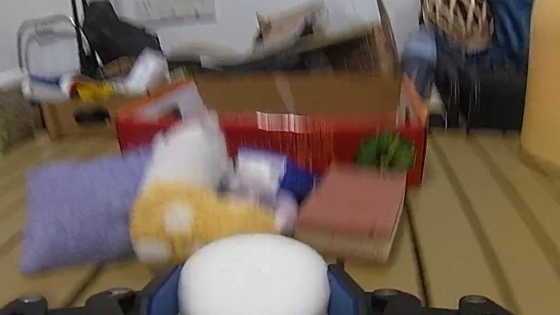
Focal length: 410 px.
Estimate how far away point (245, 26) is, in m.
1.10
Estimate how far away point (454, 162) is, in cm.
43.4
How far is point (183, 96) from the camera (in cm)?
58.7
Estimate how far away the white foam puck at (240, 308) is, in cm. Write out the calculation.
Actual span ~ 4.3 cm
Opposite edges: (179, 311), (327, 306)
Apparent span = sqrt((327 - 179)**2 + (311 - 306)**2) = 148 px
Depth = focal length * actual span / apparent span = 410 * 4.3 / 148 = 11.9 cm
